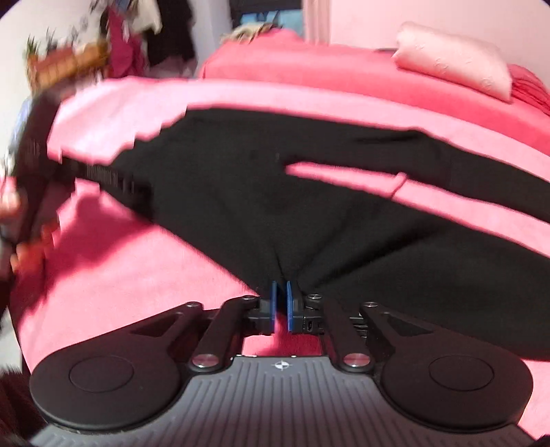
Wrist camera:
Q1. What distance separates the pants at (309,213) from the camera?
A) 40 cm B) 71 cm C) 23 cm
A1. C)

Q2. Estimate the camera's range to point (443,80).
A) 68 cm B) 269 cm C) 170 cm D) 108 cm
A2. A)

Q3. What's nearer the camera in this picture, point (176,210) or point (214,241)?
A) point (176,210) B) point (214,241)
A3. B)

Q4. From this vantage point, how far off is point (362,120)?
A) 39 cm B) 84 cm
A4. A)

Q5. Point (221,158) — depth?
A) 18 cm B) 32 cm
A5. B)

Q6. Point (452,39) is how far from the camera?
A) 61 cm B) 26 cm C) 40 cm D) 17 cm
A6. A)

